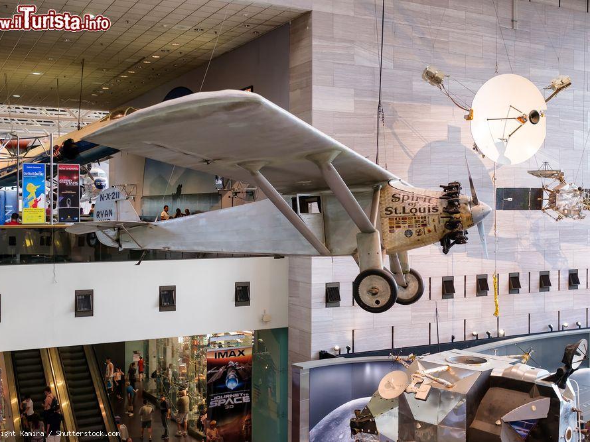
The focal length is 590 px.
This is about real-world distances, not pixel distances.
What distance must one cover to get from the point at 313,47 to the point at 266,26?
1.81m

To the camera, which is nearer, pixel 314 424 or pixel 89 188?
pixel 314 424

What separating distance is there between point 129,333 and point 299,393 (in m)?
3.68

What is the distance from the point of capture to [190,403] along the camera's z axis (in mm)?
14652

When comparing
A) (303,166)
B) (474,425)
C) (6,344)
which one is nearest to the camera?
(303,166)

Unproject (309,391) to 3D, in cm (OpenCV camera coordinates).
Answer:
(28, 330, 1143)

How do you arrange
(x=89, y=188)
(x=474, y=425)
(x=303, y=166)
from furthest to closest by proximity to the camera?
1. (x=89, y=188)
2. (x=474, y=425)
3. (x=303, y=166)

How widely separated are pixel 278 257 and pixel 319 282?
1220mm

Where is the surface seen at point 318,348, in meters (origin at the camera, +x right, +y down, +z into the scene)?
(0.51, 2.73, 12.72)

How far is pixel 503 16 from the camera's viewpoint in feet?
48.3

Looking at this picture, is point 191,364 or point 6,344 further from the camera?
point 191,364

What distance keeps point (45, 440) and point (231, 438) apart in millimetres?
4082

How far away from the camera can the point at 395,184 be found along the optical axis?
6788 mm

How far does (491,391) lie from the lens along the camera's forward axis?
779 cm

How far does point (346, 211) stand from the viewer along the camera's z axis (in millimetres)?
6136

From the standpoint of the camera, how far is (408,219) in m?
6.63

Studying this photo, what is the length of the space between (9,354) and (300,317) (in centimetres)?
819

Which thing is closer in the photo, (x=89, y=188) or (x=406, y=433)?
(x=406, y=433)

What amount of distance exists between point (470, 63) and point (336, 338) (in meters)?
7.30

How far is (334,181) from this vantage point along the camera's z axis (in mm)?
5873

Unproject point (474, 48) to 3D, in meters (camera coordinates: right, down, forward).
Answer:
(4.34, -4.20, 14.30)

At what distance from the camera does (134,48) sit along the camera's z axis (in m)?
16.3

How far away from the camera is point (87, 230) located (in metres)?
8.49
